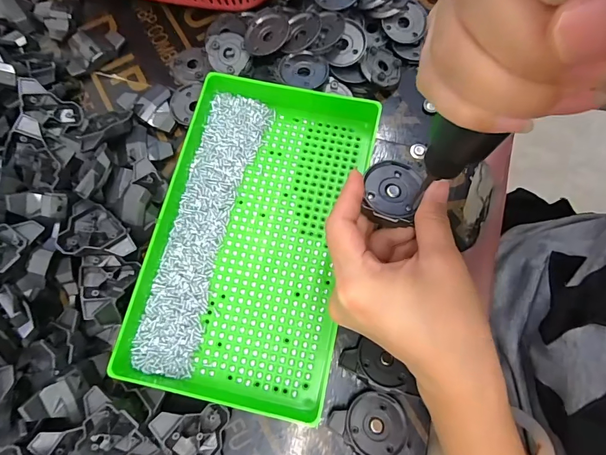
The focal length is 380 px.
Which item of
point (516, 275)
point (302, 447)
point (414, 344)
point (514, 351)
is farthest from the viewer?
point (516, 275)

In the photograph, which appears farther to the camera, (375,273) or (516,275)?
(516,275)

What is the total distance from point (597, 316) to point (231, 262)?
0.25 metres

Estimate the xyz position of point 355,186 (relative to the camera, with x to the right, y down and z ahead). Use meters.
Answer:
(0.033, -0.026, 0.239)

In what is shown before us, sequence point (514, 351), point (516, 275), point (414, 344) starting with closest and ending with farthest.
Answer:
point (414, 344)
point (514, 351)
point (516, 275)

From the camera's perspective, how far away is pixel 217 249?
305mm

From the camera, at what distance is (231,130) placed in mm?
325

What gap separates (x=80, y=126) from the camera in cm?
34.7

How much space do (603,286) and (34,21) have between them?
1.746 feet

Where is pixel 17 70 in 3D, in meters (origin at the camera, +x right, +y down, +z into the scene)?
(-0.237, -0.130, 0.323)

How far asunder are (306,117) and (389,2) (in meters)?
0.13

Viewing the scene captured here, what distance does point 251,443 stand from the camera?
0.28m

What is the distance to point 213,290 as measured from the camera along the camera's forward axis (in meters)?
0.30

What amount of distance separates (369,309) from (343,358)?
9.3cm

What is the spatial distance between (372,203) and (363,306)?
7.3 centimetres

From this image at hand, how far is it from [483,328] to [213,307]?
0.19m

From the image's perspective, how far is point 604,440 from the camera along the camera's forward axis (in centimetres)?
19.8

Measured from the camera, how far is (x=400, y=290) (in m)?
0.20

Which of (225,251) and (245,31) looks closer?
(225,251)

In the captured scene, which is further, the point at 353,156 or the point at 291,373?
the point at 353,156

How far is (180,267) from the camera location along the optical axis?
29.7 cm

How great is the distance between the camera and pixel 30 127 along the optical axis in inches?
12.44

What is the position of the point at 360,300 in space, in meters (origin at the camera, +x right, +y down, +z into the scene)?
(0.031, 0.039, 0.202)
